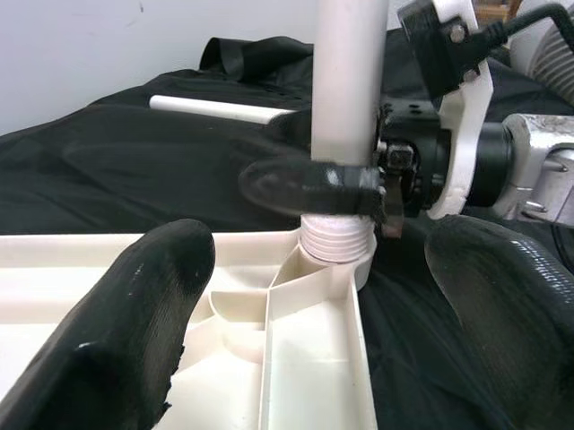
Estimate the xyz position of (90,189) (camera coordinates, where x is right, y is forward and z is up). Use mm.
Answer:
(-210, 380, 28)

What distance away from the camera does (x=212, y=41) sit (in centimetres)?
73.3

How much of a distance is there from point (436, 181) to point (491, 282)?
0.441ft

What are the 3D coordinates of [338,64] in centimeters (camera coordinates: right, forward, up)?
(2.5, 19.1, 7.9)

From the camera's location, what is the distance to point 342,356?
217 mm

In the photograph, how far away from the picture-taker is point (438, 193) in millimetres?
202

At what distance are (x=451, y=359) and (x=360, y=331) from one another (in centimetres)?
6.3

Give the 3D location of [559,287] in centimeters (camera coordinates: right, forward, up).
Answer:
(4.5, 6.1, -1.2)

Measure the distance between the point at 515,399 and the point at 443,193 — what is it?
14.6 centimetres

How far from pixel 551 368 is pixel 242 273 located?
21.9 cm

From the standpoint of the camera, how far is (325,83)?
0.652ft

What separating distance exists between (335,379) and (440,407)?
2.38 inches

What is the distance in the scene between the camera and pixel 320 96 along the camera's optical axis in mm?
203

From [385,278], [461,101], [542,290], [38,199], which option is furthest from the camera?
[38,199]

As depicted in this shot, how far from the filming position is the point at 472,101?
17.6 cm

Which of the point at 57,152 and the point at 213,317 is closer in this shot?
the point at 213,317

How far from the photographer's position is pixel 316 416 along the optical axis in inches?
7.47

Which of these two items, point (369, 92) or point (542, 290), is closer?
point (542, 290)

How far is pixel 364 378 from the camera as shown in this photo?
194 mm

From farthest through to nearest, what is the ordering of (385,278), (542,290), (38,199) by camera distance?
(38,199), (385,278), (542,290)

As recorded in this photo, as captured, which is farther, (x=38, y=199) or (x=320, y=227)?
(x=38, y=199)

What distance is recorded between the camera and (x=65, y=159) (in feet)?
1.385

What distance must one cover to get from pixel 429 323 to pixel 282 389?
10.9cm
